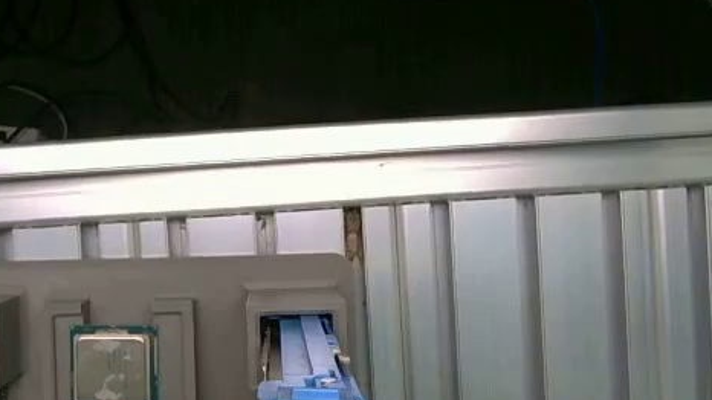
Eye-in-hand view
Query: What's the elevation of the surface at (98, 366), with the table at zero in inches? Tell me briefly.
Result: Measured up from the table, the surface at (98, 366) is at 0.8 inches.
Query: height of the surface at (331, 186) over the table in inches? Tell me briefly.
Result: Relative to the table, the height of the surface at (331, 186) is 0.0 inches.
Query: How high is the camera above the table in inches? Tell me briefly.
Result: The lens's height over the table is 10.8 inches.
